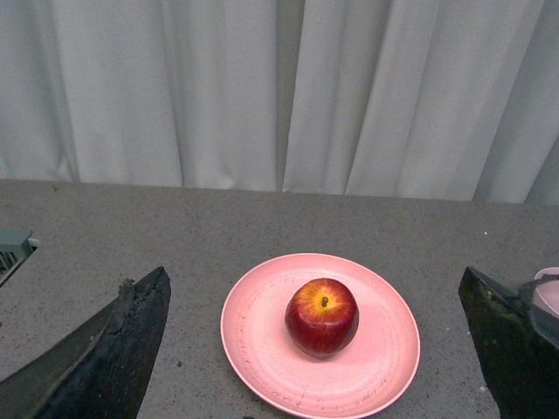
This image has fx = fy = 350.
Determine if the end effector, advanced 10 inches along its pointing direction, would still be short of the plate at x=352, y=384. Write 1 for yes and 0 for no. 0
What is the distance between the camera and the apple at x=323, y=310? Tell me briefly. The camera is 14.1 inches from the apple at x=323, y=310.
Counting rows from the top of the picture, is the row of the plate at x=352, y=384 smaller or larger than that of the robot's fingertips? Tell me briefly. The row number is larger for the plate at x=352, y=384.
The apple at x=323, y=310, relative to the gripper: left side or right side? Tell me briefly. The answer is right.
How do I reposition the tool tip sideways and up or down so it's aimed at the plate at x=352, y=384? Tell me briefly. 2.7 inches right and 10.7 inches down to line up with the plate at x=352, y=384.
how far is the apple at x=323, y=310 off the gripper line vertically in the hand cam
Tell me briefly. 7.8 inches down in the wrist view.
